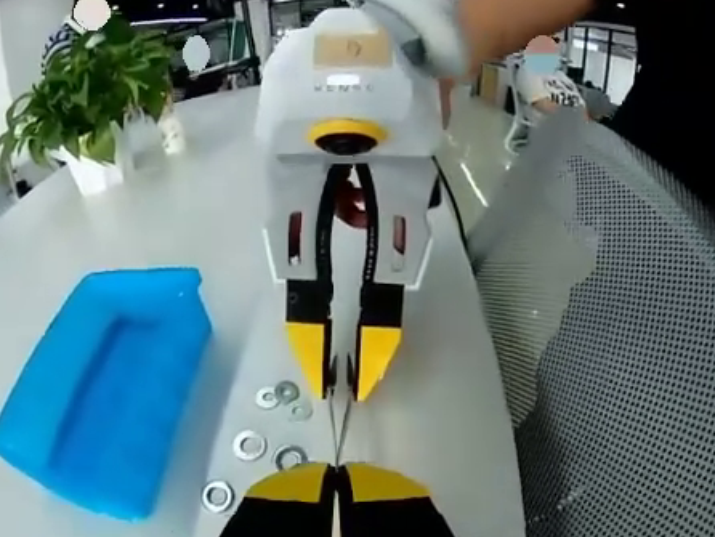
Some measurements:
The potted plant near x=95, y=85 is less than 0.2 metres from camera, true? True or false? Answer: False
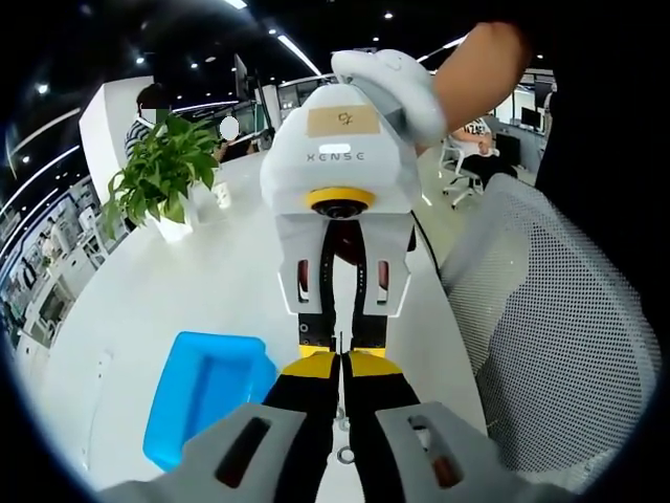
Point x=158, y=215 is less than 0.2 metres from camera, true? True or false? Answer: False
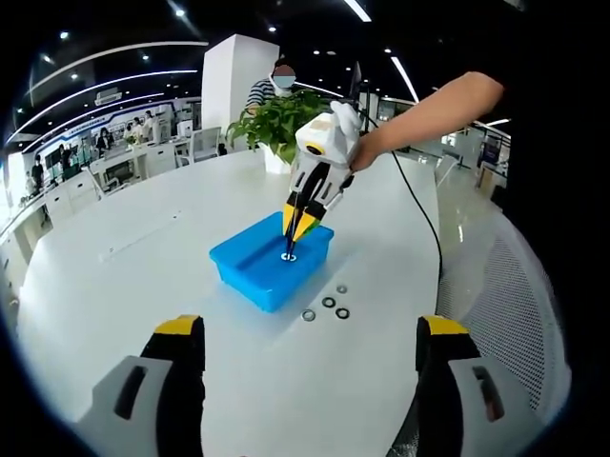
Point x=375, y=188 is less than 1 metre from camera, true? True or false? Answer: True
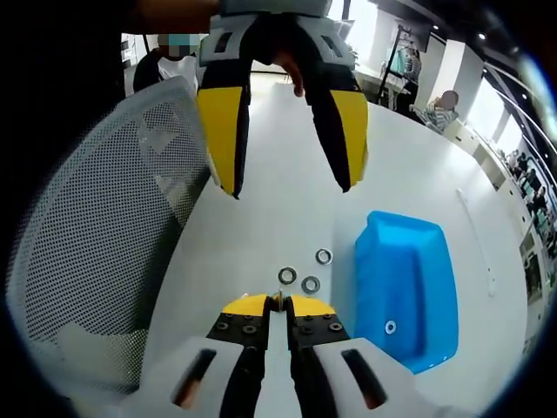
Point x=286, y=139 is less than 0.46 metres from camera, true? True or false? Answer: True
